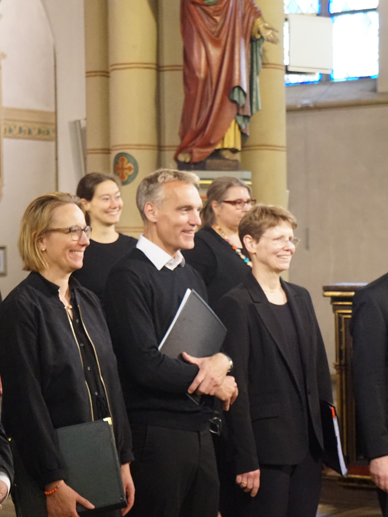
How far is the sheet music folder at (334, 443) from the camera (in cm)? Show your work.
Opposite edges: (322, 400), (336, 472)
Real size: about 26.2 cm
Size in the image = sqrt((336 - 322)^2 + (472 - 400)^2) = 73 px
Focal length: about 1770 px
Distance from the camera = focal length * real size / size in the image = 1770 * 26.2 / 73 = 635.3 cm
